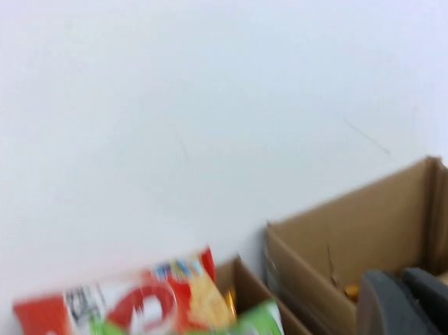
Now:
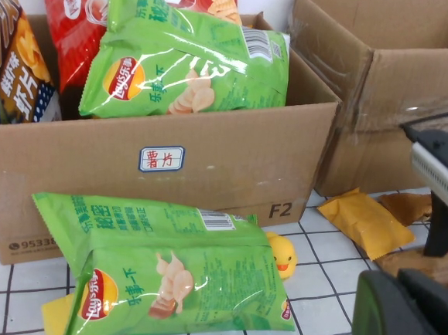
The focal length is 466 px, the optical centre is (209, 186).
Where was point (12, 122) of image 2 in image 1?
out of view
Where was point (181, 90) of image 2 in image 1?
out of view
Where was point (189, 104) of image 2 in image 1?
out of view
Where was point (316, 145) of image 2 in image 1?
out of view
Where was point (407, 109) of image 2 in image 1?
out of view
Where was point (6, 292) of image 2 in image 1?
out of view
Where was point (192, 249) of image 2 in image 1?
out of view
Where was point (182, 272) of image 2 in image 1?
out of view
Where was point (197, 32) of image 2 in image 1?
out of view
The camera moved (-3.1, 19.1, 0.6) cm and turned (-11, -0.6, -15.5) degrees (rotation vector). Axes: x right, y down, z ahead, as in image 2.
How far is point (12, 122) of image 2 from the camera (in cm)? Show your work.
In image 1: out of view, so can't triangulate
Depth ≈ 36.9 cm
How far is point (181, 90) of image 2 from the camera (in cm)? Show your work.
In image 1: out of view, so can't triangulate
Depth ≈ 37.5 cm
